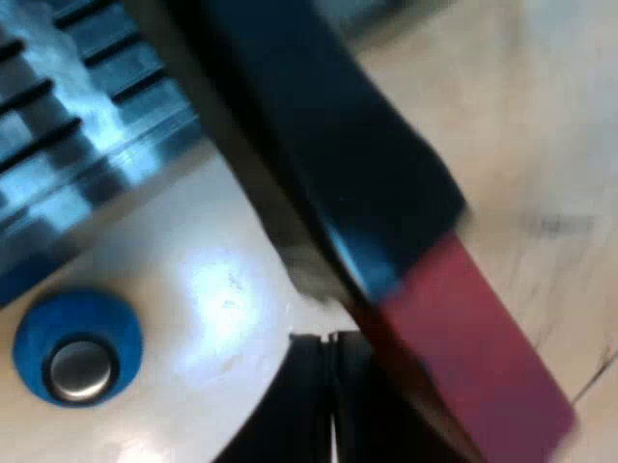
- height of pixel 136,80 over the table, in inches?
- 2.3 in
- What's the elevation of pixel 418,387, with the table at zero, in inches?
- 7.5 in
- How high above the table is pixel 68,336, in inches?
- 1.3 in
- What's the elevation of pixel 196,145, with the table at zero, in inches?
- 1.9 in
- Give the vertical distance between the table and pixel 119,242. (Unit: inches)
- 0.0 in
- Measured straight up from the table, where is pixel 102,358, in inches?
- 1.7 in
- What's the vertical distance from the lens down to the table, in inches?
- 11.0 in
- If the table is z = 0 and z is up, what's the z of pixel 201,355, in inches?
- 0.0 in
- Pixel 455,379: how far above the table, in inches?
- 7.6 in
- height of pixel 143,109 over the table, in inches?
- 2.3 in
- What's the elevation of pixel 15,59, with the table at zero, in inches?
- 2.4 in
